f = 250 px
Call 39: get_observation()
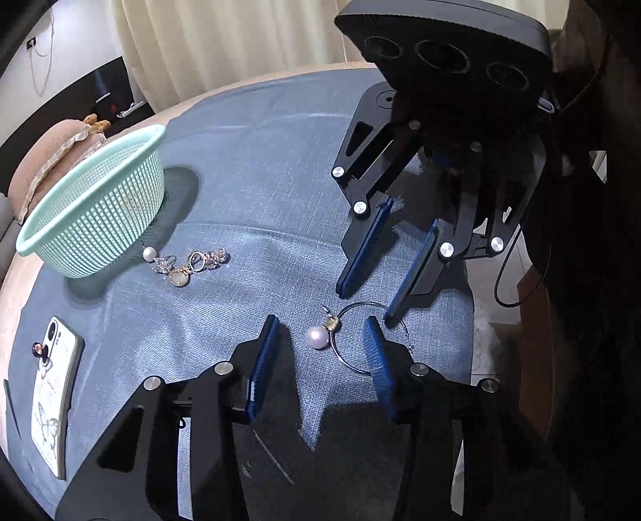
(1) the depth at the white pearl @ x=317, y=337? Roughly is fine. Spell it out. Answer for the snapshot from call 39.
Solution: Eleven centimetres
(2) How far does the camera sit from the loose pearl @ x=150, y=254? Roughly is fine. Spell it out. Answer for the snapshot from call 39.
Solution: Sixteen centimetres
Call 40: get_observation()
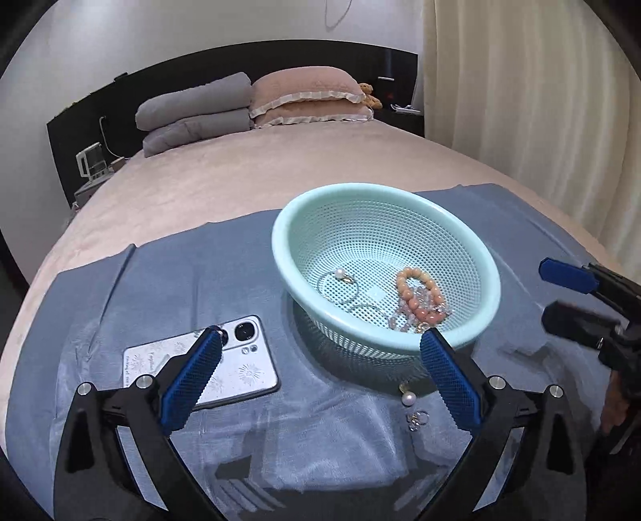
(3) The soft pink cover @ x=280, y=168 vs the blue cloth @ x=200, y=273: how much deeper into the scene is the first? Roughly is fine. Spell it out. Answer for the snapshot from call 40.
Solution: Twenty-eight centimetres
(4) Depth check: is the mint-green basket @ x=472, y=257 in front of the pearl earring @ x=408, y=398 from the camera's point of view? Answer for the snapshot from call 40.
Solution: No
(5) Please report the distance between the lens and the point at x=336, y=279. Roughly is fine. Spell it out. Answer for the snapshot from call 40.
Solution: Twenty-six centimetres
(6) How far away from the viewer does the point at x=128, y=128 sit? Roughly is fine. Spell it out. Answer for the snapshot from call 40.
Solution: One hundred ten centimetres
